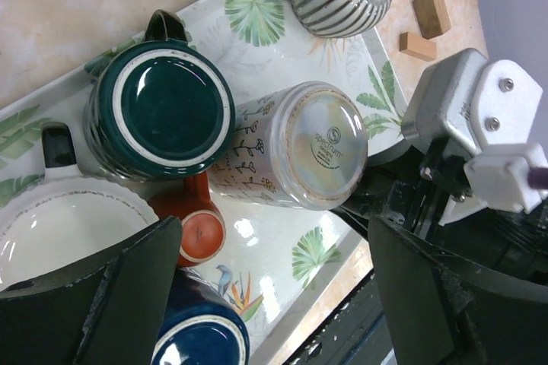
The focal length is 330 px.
If the camera image were mistakenly flipped horizontally, would the mug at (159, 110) appear to the left or right of the gripper?
Right.

If the wrist camera were remounted upside down, on which side of the gripper would the mug show up in its photos, left or right?
Right.

